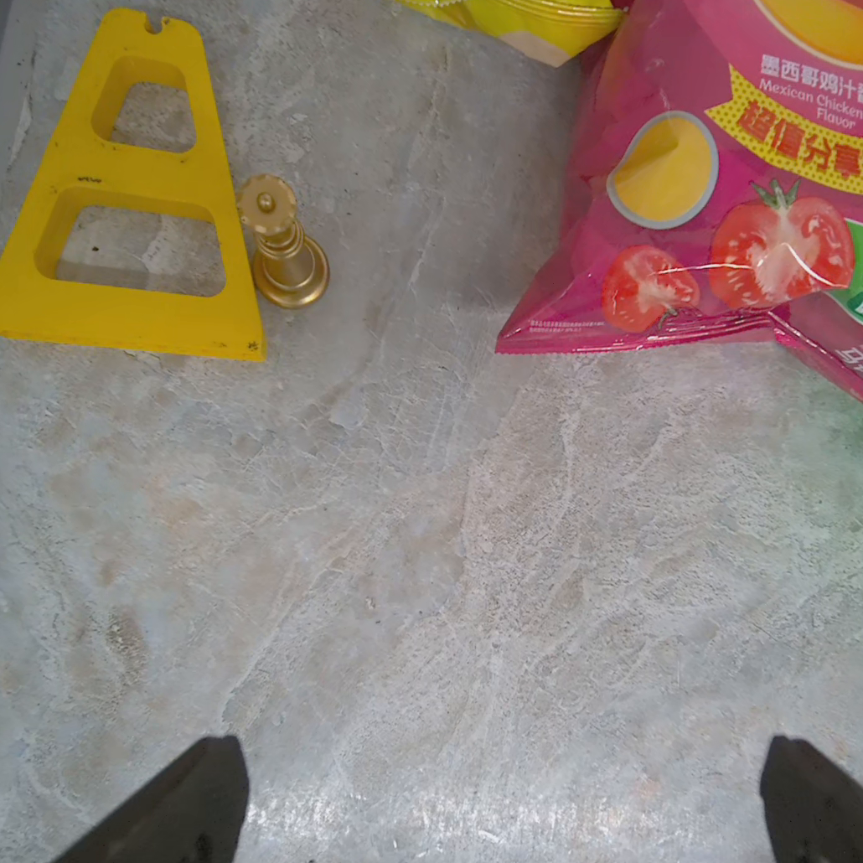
Scanning this image left to right, as in English, would you reach the magenta bag seen at (765, 214) before or after the centre? after
Would a small pan to the left move the yellow triangle seen at (95, 172) closer to the edge of the picture? no
If the magenta bag seen at (765, 214) were pushed directly toward the centre of the photo, which way would it move in the image, left or right? left
Measured horizontally, which side edge of the photo is a longer distance from the yellow triangle seen at (95, 172): left or right? right
